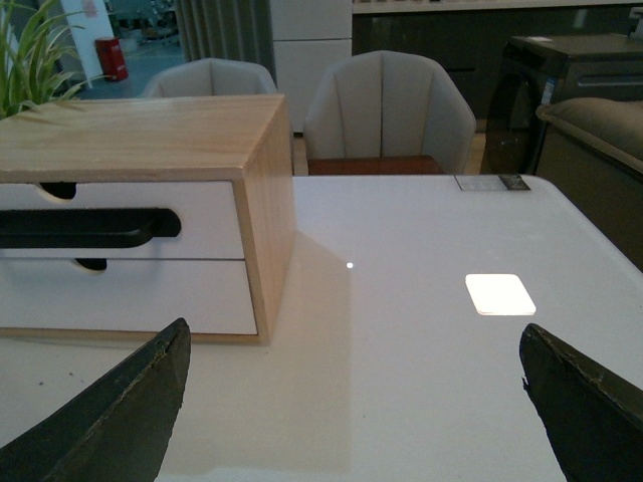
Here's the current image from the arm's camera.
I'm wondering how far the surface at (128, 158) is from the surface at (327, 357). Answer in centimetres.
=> 28 cm
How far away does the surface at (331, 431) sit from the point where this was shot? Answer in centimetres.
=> 37 cm
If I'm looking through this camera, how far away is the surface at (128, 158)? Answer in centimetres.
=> 36 cm
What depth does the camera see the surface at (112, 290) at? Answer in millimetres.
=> 409 mm
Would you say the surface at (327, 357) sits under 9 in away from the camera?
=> no
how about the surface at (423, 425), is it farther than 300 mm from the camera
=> yes
